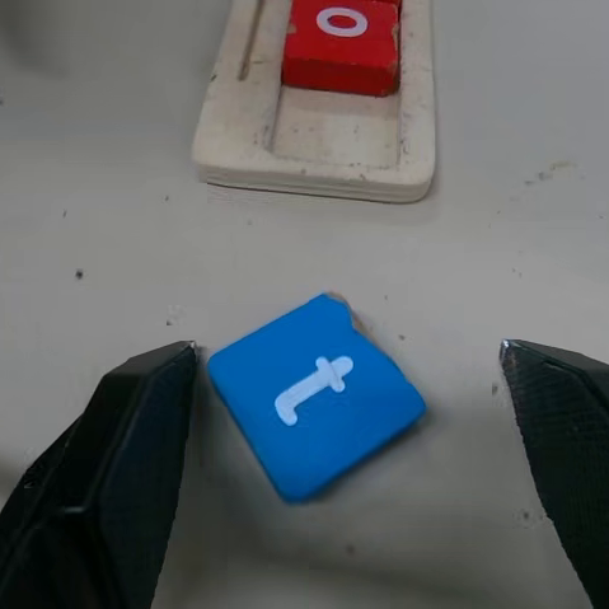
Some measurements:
<question>Sweeping your gaze down the frame from its upper edge, which would you notice first, the red letter block @ (341, 47) or the small blue tile @ (315, 397)?</question>
<answer>the red letter block</answer>
<question>Were the photo printed and hung upside down on a wall, which of the red letter block @ (341, 47) or the small blue tile @ (315, 397) would be seen nearer the ceiling?</question>
<answer>the small blue tile</answer>
